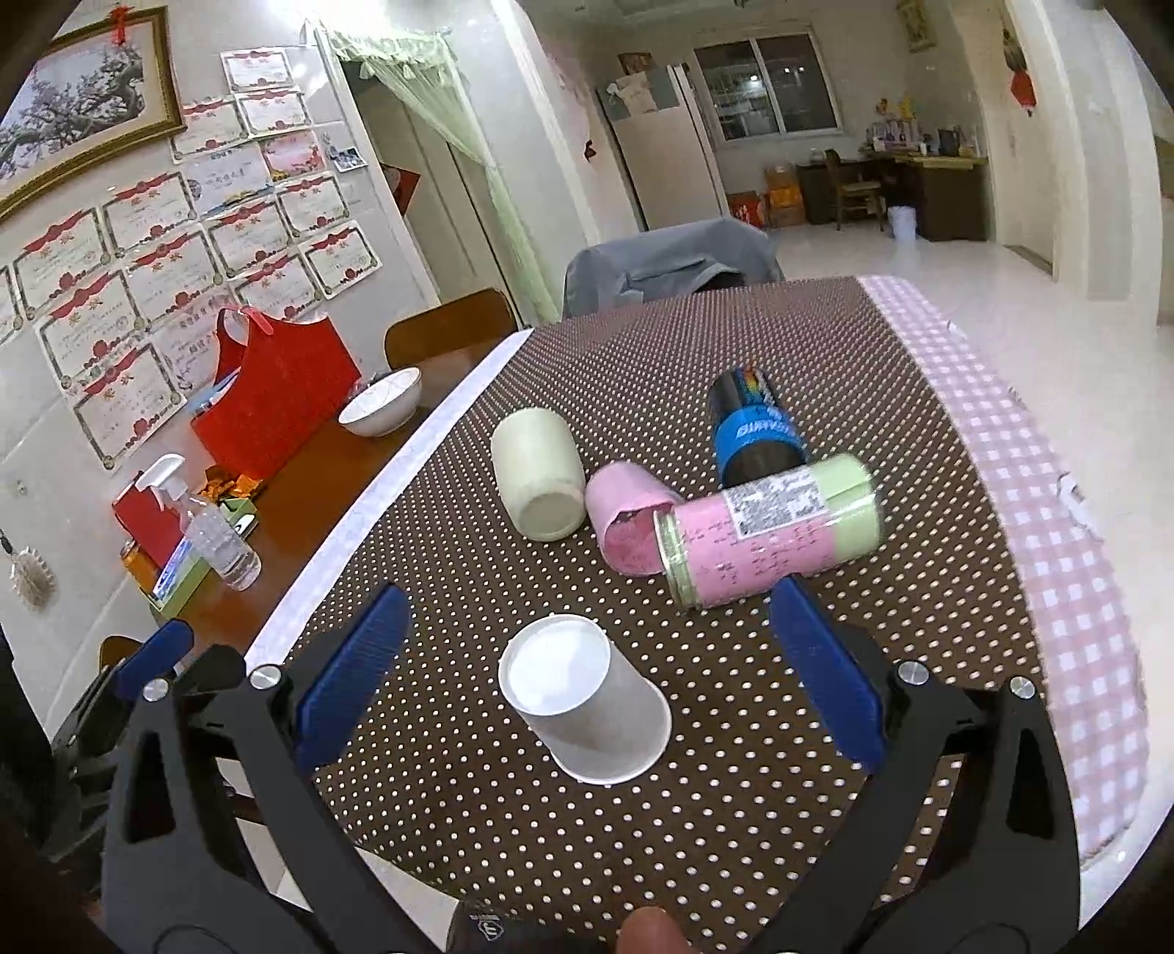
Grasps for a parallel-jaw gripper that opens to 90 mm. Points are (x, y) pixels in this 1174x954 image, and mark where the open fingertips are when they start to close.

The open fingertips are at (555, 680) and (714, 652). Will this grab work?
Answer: No

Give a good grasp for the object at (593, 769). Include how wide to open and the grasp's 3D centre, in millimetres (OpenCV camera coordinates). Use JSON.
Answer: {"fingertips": [[518, 746], [642, 648]], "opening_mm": 78, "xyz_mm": [-4, 116, 193]}

